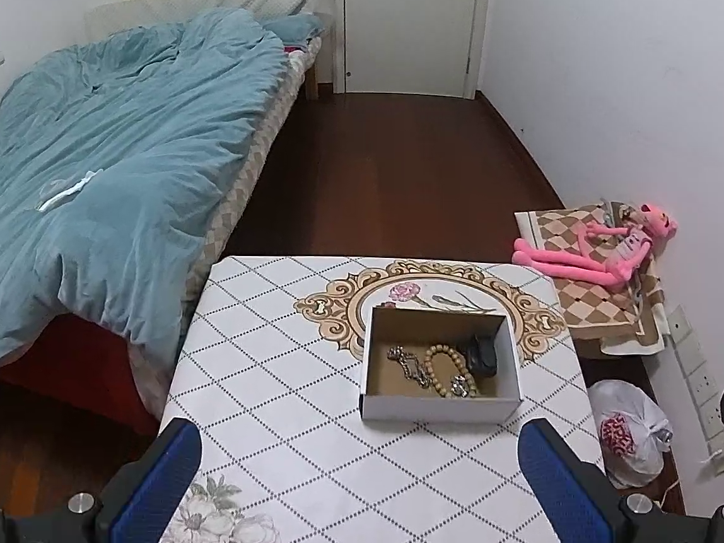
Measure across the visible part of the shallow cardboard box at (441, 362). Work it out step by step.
Physical size ≈ 13.7 cm
Opposite edges: (439, 423), (443, 312)
Apparent size = √((443 − 439)² + (423 − 312)²) = 111 px
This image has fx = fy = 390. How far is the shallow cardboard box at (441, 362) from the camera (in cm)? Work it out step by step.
Distance from the camera = focal length × physical size ÷ apparent size = 390 × 13.7 ÷ 111 = 48.1 cm
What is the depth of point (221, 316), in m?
0.544
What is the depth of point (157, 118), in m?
0.739
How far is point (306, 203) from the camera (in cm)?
145.2
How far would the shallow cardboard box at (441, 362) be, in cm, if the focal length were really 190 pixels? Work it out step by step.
Distance from the camera = focal length × physical size ÷ apparent size = 190 × 13.7 ÷ 111 = 23.5 cm
